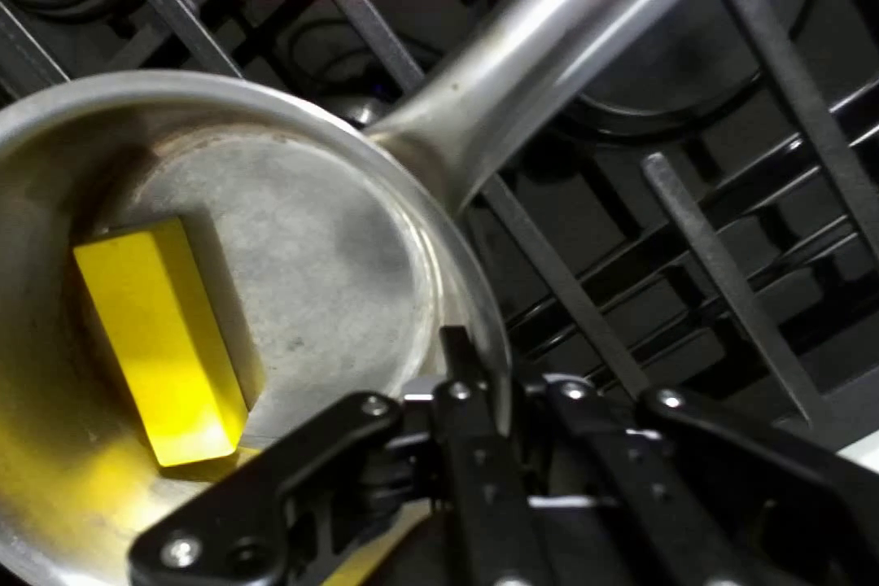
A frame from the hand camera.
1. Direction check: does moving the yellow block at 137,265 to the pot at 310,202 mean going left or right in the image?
right
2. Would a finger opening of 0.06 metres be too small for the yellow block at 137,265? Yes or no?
no
